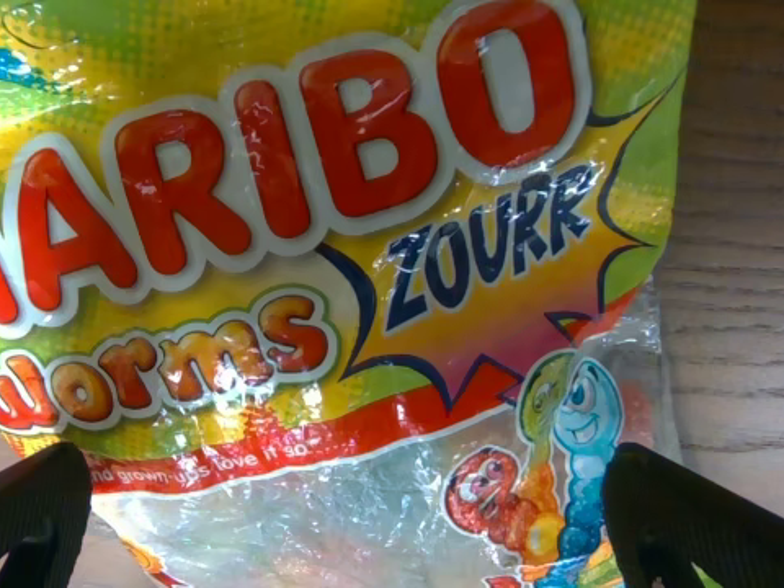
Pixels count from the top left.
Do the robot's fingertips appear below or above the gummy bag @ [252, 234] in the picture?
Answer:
In the picture, the robot's fingertips are below the gummy bag @ [252, 234].
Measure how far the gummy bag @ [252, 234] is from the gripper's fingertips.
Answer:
That's about 4.9 cm.
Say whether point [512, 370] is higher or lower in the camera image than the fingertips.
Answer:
In the camera image, point [512, 370] appears higher than the fingertips.
